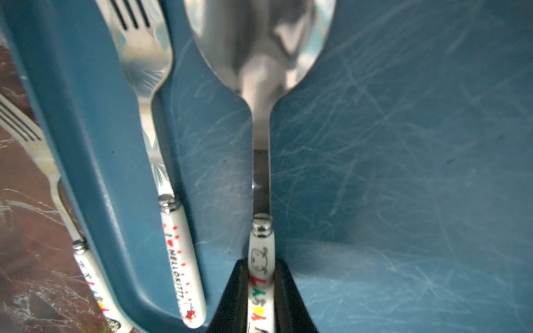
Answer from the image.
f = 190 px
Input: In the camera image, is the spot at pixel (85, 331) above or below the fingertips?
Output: below
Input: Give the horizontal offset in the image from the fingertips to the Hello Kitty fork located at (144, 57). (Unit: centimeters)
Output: 4.2 centimeters to the left
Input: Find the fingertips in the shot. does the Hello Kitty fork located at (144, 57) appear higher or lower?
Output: higher
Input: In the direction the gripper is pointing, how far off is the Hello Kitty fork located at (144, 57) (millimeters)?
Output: 11 millimeters
